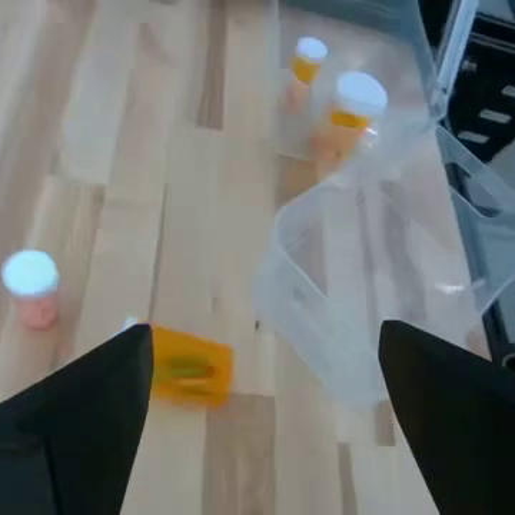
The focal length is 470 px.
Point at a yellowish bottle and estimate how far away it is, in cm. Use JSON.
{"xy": [355, 109], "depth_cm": 36.9}
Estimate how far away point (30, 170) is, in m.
0.344
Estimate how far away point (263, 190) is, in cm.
39.2
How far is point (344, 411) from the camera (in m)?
0.319
